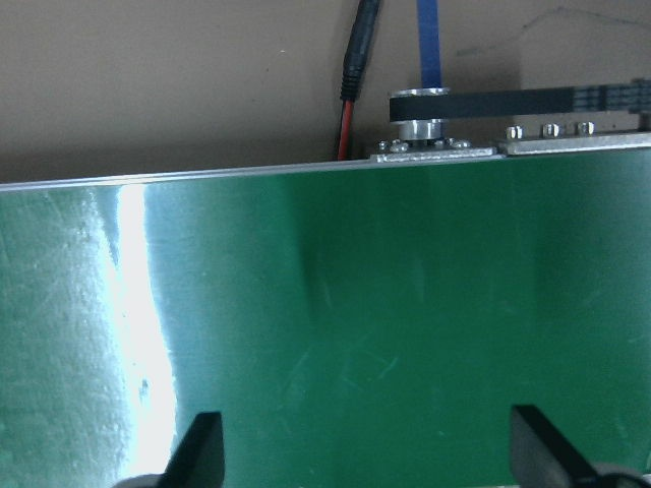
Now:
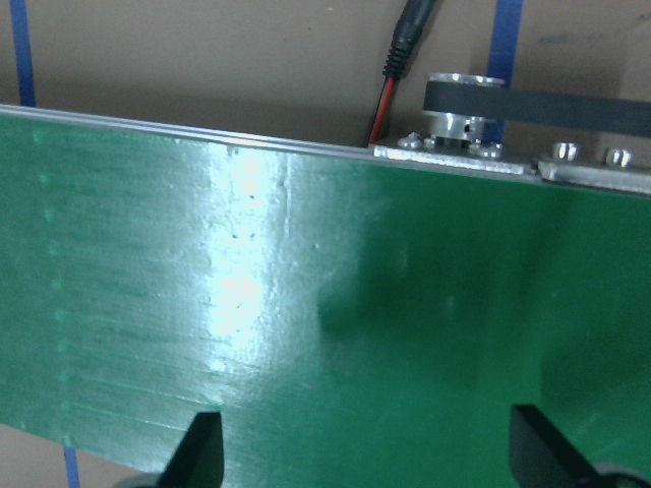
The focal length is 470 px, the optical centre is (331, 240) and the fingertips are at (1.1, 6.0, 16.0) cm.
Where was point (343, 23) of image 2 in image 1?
[295, 62]
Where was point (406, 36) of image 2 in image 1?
[355, 65]
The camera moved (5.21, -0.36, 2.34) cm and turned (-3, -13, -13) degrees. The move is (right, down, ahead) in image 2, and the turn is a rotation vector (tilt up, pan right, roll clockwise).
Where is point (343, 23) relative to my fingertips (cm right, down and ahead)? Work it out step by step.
Same point in image 1: (295, 62)
Lens distortion: small
Corrected for the turn = (295, 62) rotated by (3, 13, 13) degrees = (448, 38)
Parallax in x = 448 - 343 = 105 px
Pixels from centre = 448 - 331 = 117 px
Depth = (focal length * move right - pixels from centre * move ahead) / parallax = (470 * 5.21 - 117 * 2.34) / 105 = (2448.7 - 273.78) / 105 = 2174.92 / 105 = 20.7 cm
Right of the camera = (x - centre x) * depth / focal length = (343 - 331) * 20.7 / 470 = 0.5 cm
Down from the camera = (y - centre y) * depth / focal length = (23 - 240) * 20.7 / 470 = -9.6 cm
Offset = (right, down, depth) - fingertips = (0.5, -9.6, 20.7) - (1.1, 6.0, 16.0) = (-0.6, -15.6, 4.7) cm
Between the fingers? no
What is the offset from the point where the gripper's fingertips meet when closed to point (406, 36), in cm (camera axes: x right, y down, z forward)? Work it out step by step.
Same point in image 1: (355, 65)
Lens distortion: small
Corrected for the turn = (355, 65) rotated by (3, 13, 13) degrees = (511, 50)
Parallax in x = 511 - 406 = 105 px
Pixels from centre = 511 - 331 = 180 px
Depth = (focal length * move right - pixels from centre * move ahead) / parallax = (470 * 5.21 - 180 * 2.34) / 105 = (2448.7 - 421.2) / 105 = 2027.5 / 105 = 19.3 cm
Right of the camera = (x - centre x) * depth / focal length = (406 - 331) * 19.3 / 470 = 3.1 cm
Down from the camera = (y - centre y) * depth / focal length = (36 - 240) * 19.3 / 470 = -8.4 cm
Offset = (right, down, depth) - fingertips = (3.1, -8.4, 19.3) - (1.1, 6.0, 16.0) = (2.0, -14.4, 3.3) cm
Between the fingers? no
